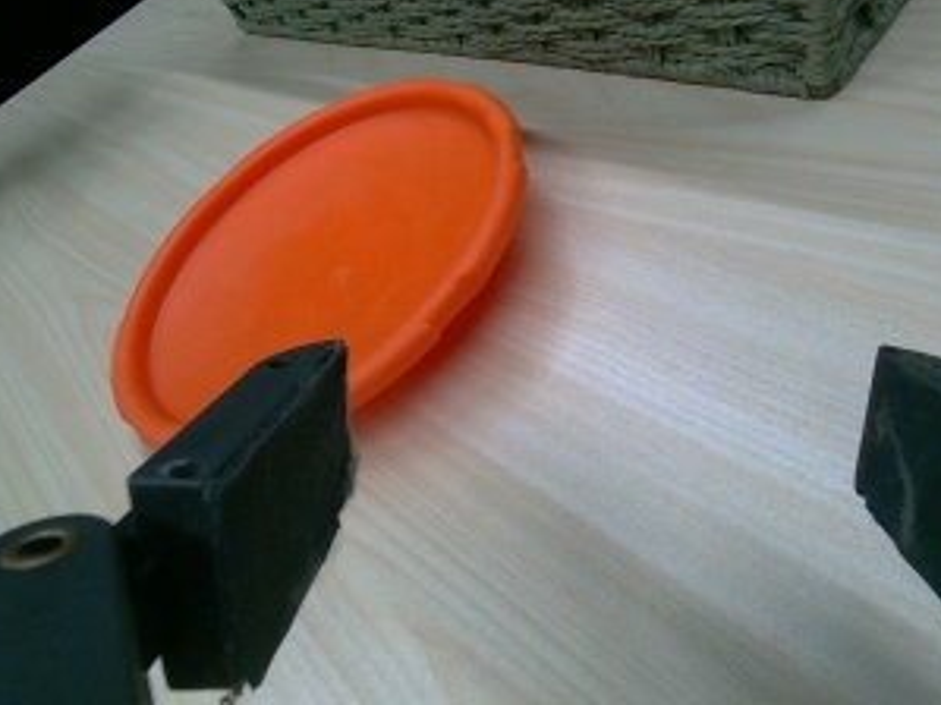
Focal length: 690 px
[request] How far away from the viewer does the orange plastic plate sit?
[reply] about 23.6 centimetres
